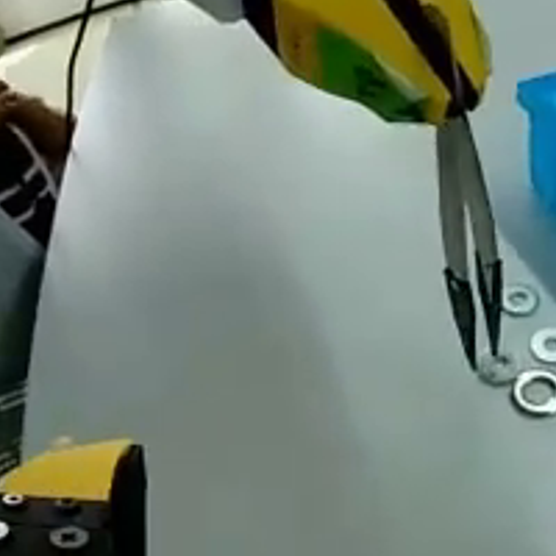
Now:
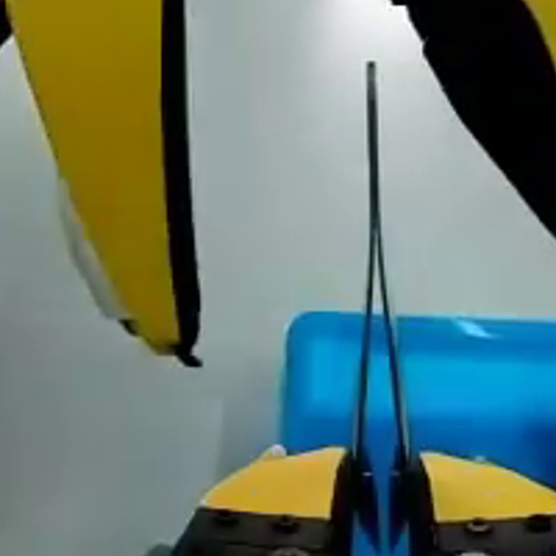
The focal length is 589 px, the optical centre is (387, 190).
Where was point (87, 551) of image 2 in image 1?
[448, 325]
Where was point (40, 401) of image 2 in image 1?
[331, 262]
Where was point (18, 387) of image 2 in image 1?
[304, 264]
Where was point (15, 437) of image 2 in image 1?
[328, 292]
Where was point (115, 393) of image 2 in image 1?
[388, 231]
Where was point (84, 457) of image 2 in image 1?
[397, 273]
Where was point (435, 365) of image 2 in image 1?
out of view
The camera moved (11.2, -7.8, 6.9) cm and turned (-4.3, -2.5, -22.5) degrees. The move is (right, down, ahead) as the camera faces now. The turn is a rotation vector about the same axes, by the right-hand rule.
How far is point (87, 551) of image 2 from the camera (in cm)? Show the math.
Match in image 1: (448, 325)
Lens distortion: too large to triangulate
Depth ≈ 14.8 cm
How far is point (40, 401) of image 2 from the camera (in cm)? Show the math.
Match in image 1: (331, 262)
Lens distortion: too large to triangulate
Depth ≈ 18.6 cm
